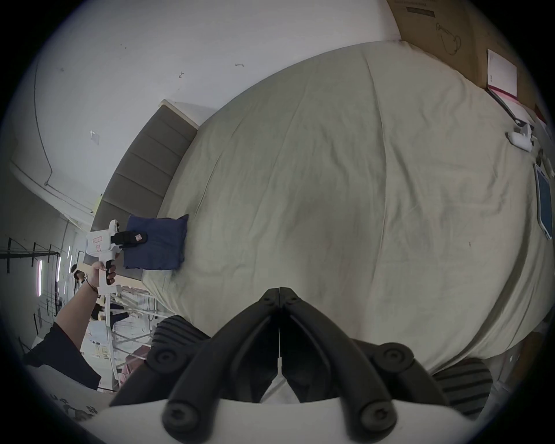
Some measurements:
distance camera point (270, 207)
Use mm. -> Estimated at 302 millimeters.
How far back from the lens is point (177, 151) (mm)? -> Maybe 902 millimeters.
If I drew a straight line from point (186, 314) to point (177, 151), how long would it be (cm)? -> Roughly 100.3 centimeters in a straight line.
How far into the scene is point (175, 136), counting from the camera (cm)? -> It's 88.7 centimeters away.
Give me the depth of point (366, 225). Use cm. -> Looks like 20.1 centimeters.
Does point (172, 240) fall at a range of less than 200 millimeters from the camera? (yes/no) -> no
